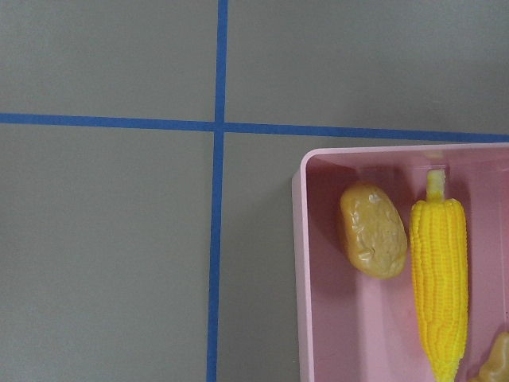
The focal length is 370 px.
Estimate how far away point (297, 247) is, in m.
0.342
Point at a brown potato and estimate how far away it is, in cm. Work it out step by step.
Location: (370, 224)
Endpoints: (356, 183), (386, 278)
Size in the image = sqrt((386 - 356)^2 + (278 - 183)^2) = 100 px
True size: about 9.3 cm
Distance from the camera = focal length * true size / size in the image = 370 * 9.3 / 100 = 34.4 cm
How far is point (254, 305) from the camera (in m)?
0.381
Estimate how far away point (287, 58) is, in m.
0.389
